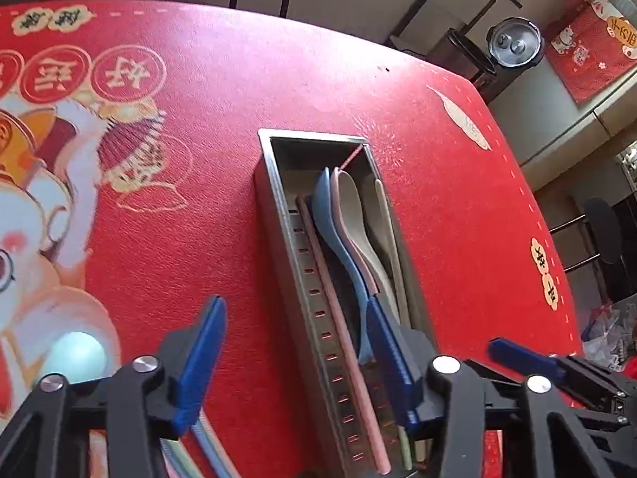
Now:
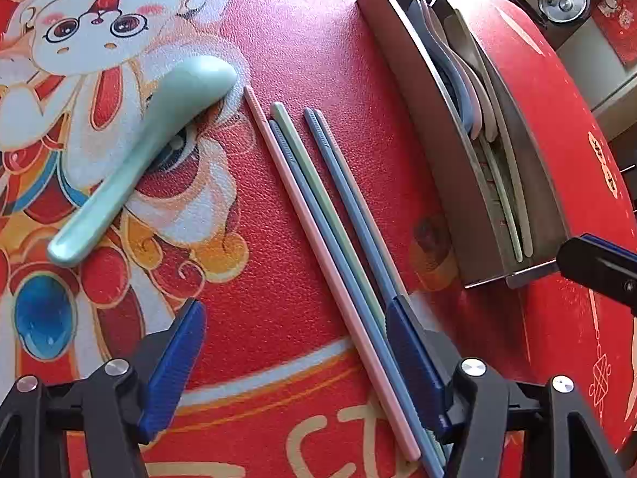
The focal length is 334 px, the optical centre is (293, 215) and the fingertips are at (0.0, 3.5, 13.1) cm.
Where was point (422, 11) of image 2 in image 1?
[329, 190]
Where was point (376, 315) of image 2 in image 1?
out of view
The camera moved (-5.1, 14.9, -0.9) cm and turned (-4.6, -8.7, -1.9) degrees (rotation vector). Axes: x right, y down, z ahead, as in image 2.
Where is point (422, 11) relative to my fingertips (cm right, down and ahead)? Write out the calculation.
Match in image 1: (329, 190)
Lens distortion: too large to triangulate
Depth by eye ≈ 23.9 cm
Right of the camera ≈ 11.4 cm
Down from the camera ≈ -18.0 cm
Offset = (right, down, depth) - fingertips = (11.4, -18.0, 23.9) - (0.0, 3.5, 13.1) = (11.4, -21.5, 10.8) cm
Would the fingertips close on that exact spot? no
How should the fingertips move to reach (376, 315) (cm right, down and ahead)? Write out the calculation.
Match in image 1: out of view, so can't triangulate
Depth by eye ≈ 15.2 cm
Right of the camera ≈ 4.0 cm
Down from the camera ≈ 4.8 cm
Offset = (right, down, depth) - fingertips = (4.0, 4.8, 15.2) - (0.0, 3.5, 13.1) = (4.0, 1.3, 2.1) cm
Would the fingertips close on that exact spot? no
